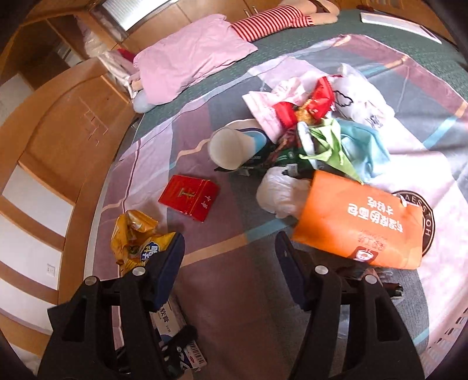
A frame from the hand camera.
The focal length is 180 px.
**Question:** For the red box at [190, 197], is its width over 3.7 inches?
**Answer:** no

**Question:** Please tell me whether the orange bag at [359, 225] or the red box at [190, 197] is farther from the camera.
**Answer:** Farther: the red box

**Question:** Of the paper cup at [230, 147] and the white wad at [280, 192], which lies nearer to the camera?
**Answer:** The white wad is closest.

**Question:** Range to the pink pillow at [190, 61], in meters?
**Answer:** The camera is 0.555 meters from the pink pillow at [190, 61].

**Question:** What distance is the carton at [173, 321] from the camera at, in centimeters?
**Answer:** Close to 16.3 centimeters.

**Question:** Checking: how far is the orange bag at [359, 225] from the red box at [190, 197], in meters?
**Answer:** Roughly 0.208 meters in a straight line.

